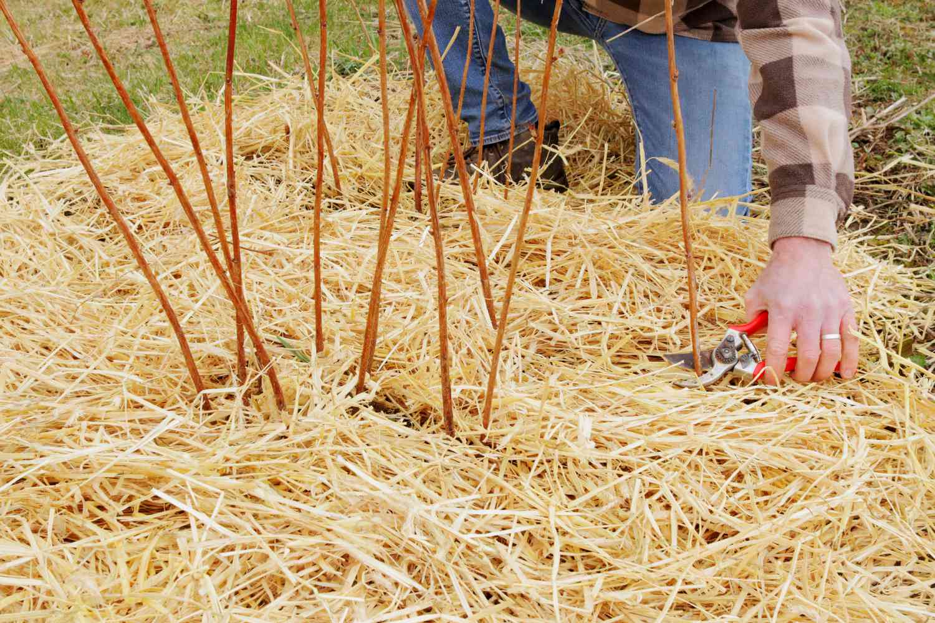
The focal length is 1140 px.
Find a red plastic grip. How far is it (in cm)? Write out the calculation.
Pixel: (787, 366)
Opposite edges: (753, 368), (839, 362)
Size in the image = √((839 − 753)² + (368 − 362)²) = 86 px
Physical size ≈ 9.3 cm
Distance = focal length × physical size / size in the image = 1140 × 9.3 / 86 = 123.3 cm
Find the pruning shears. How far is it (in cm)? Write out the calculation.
Pixel: (730, 356)
Opposite edges: (669, 361), (839, 363)
Size in the image = √((839 − 669)² + (363 − 361)²) = 170 px
Physical size ≈ 18.2 cm
Distance = focal length × physical size / size in the image = 1140 × 18.2 / 170 = 122.0 cm
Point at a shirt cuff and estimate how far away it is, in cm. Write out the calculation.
Pixel: (805, 214)
Opposite edges: (770, 217), (841, 211)
Size in the image = √((841 − 770)² + (217 − 211)²) = 71 px
Physical size ≈ 8.0 cm
Distance = focal length × physical size / size in the image = 1140 × 8.0 / 71 = 128.5 cm
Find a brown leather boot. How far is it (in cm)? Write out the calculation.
Pixel: (518, 160)
Opposite edges: (446, 164), (560, 157)
Size in the image = √((560 − 446)² + (164 − 157)²) = 114 px
Physical size ≈ 17.8 cm
Distance = focal length × physical size / size in the image = 1140 × 17.8 / 114 = 178.0 cm
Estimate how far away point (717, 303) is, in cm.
138.3
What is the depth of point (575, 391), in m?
1.208
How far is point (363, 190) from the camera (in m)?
1.686
